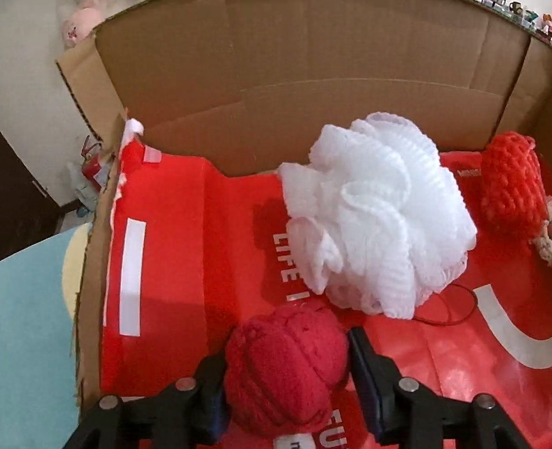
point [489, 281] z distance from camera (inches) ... 5.2
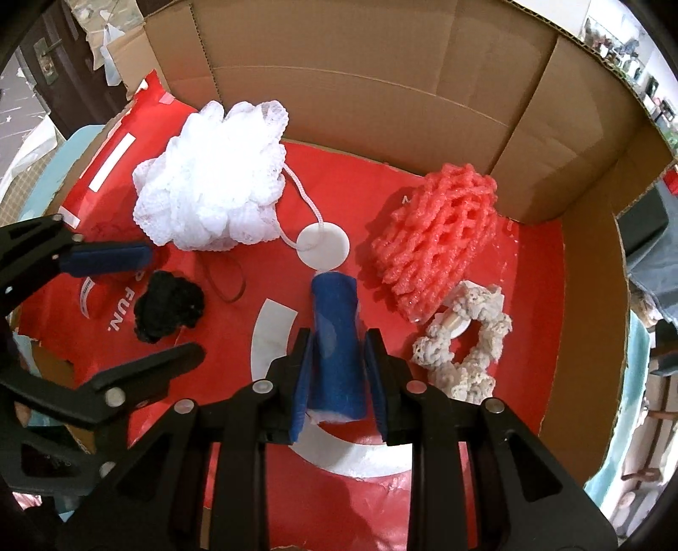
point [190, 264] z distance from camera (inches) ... 5.9
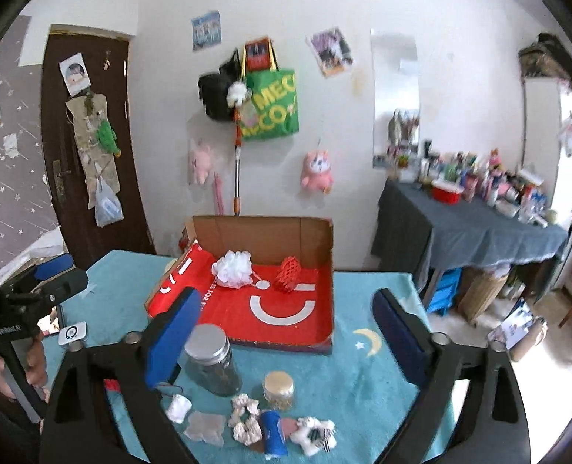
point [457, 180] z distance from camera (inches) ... 41.1
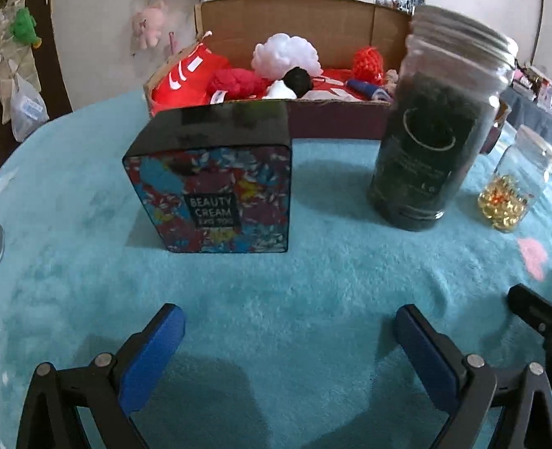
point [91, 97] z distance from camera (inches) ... 43.1
